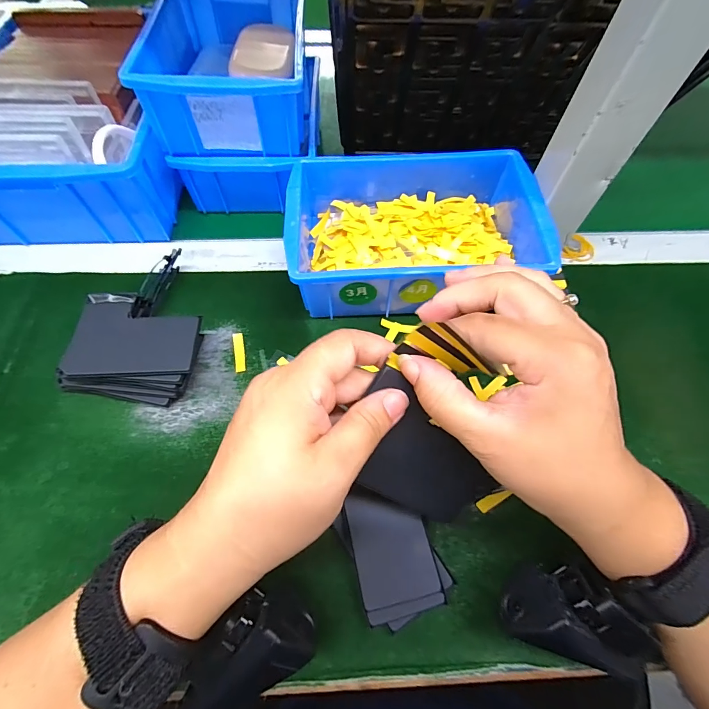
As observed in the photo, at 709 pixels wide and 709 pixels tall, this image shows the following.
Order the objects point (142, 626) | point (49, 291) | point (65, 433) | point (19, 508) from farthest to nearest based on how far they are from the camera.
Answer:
1. point (49, 291)
2. point (65, 433)
3. point (19, 508)
4. point (142, 626)

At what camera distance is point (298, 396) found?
14.4cm

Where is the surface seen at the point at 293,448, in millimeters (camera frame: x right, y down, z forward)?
(-23, 35, 137)

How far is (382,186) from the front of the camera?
335 millimetres

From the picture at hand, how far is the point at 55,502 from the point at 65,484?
0.012 metres

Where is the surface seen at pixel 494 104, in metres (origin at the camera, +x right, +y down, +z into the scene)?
(0.130, -0.231, 0.334)

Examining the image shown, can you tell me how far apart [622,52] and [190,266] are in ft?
1.108

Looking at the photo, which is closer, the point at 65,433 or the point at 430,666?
the point at 430,666

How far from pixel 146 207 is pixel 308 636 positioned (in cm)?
34.2

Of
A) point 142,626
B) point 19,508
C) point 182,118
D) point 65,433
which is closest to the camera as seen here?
point 142,626

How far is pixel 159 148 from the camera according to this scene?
1.041 feet

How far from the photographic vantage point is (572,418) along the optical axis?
137 mm

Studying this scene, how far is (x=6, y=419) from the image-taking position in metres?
0.264

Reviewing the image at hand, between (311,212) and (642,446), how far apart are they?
339mm

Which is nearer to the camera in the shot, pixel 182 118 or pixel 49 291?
pixel 182 118

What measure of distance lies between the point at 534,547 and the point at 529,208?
0.799 ft

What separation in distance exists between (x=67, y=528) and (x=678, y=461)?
0.419m

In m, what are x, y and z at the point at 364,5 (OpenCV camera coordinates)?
(0.006, -0.232, 0.240)

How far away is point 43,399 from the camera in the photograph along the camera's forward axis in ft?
0.887

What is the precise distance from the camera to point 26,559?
0.222 m

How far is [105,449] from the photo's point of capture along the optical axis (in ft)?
0.834

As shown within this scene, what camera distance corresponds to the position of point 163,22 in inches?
12.63

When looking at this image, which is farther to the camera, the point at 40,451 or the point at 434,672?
the point at 40,451
